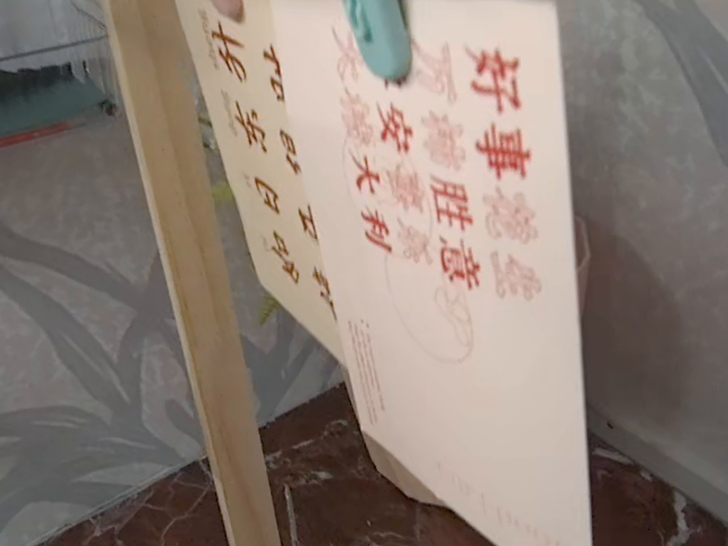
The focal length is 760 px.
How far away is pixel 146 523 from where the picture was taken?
2.027 ft

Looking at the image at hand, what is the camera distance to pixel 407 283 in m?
0.197

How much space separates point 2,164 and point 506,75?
517mm

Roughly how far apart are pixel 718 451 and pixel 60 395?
53.7 centimetres

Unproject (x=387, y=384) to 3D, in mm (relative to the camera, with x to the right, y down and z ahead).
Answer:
(6, 30, 227)

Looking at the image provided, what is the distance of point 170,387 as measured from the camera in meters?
0.714

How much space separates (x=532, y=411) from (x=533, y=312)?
0.090 ft

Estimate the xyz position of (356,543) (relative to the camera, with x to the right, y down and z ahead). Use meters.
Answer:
(-0.010, 0.190, 0.589)

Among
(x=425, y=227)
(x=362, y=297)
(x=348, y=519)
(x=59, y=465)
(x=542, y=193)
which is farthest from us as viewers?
(x=59, y=465)

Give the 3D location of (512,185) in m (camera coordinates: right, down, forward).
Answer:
(0.028, -0.016, 0.154)

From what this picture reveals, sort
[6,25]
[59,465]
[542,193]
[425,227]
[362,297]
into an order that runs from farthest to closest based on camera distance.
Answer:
[59,465]
[6,25]
[362,297]
[425,227]
[542,193]

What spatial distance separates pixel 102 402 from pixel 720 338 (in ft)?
1.665

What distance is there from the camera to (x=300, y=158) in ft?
0.709

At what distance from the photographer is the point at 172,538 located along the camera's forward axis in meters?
0.604

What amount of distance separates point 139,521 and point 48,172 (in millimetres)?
275

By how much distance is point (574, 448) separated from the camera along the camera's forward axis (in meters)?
0.177

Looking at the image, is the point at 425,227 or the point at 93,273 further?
the point at 93,273

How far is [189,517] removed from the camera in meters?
0.621

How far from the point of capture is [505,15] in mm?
136

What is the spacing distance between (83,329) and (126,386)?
7.1cm

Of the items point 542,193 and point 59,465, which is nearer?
point 542,193

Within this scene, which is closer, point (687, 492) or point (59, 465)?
point (687, 492)

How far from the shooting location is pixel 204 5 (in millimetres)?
230
